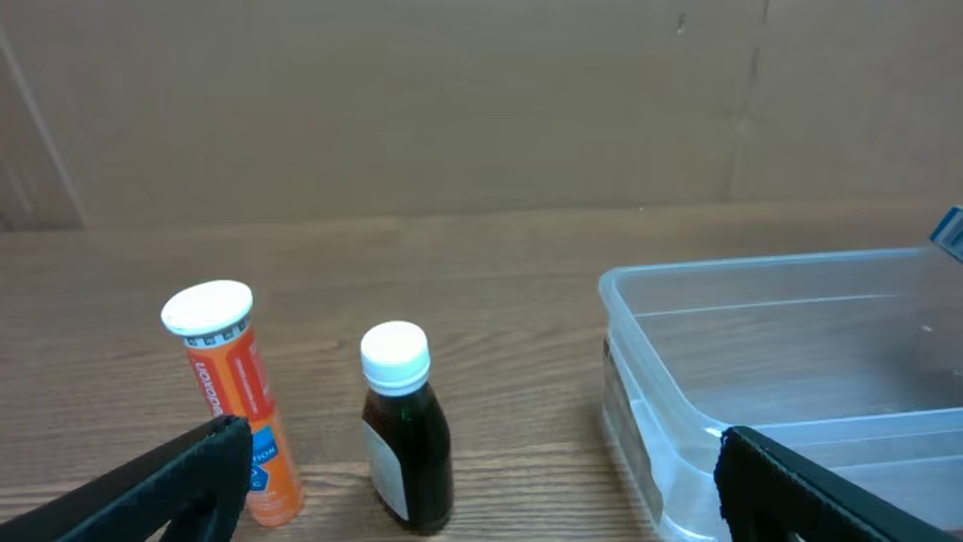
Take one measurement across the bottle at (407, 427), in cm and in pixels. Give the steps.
True size ≈ 3.8 cm
Opposite edges: (366, 433), (445, 423)
Size in the image = √((445 - 366)² + (433 - 423)²) = 80 px
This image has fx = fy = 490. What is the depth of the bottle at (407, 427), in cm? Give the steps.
Distance from the camera = focal length · true size / size in the image = 490 · 3.8 / 80 = 23.3 cm
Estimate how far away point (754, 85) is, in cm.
57.7
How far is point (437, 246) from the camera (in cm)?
53.9
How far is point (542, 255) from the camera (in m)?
0.519
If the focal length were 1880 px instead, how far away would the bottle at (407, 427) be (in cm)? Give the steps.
Distance from the camera = focal length · true size / size in the image = 1880 · 3.8 / 80 = 89.3 cm
